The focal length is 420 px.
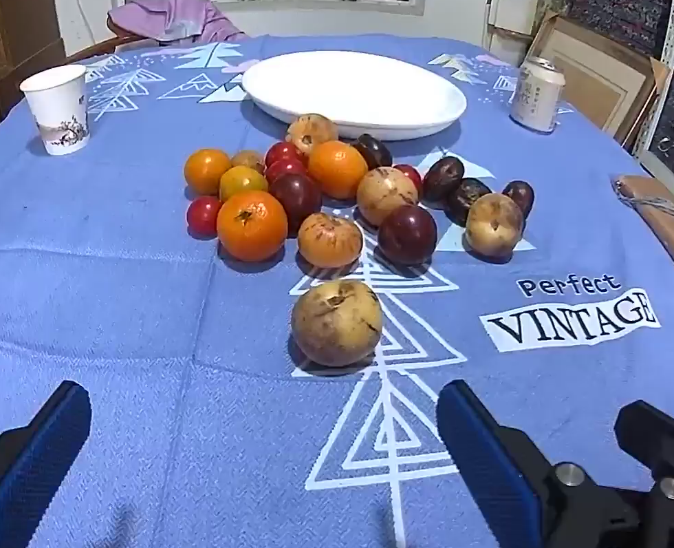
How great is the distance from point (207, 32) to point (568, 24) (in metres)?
1.33

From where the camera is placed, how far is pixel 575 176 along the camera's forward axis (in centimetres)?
41.8

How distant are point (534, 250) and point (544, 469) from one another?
272 millimetres

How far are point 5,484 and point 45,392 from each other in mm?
162

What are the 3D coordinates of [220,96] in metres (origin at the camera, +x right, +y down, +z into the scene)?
(-0.139, -0.222, 0.481)

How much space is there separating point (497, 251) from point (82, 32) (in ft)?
5.34

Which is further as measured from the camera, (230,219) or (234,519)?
(230,219)

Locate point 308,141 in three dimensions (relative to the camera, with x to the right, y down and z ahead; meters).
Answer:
(-0.022, -0.114, 0.353)

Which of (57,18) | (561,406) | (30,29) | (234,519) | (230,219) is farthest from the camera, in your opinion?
(57,18)

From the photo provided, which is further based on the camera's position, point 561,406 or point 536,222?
point 536,222

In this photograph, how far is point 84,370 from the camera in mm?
196

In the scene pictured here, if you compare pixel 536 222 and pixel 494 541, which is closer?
pixel 494 541

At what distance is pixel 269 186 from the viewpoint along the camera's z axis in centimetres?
29.8

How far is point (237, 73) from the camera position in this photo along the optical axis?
54.7cm

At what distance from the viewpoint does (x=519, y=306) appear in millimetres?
264

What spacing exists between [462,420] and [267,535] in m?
0.11

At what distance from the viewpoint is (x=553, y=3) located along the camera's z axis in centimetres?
136.4

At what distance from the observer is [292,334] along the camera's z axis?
21.4 centimetres

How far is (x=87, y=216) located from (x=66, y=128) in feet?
0.46

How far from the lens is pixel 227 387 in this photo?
0.664 ft

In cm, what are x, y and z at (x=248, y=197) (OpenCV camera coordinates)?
(-5.5, -4.9, 26.0)

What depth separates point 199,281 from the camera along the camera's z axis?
0.837 feet

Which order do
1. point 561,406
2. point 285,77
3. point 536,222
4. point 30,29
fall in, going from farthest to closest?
point 30,29, point 285,77, point 536,222, point 561,406
